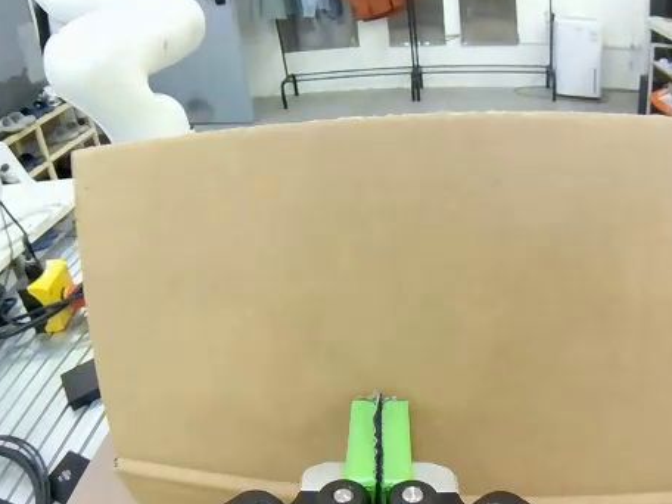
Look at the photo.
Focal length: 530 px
camera range to pixel (547, 61) (m): 3.75
pixel (286, 42) camera depth (m): 4.07
camera range to pixel (641, 336) (m): 0.13
pixel (513, 335) z distance from camera (m): 0.13
pixel (523, 78) depth estimate (m): 3.86
pixel (383, 317) depth value (m): 0.14
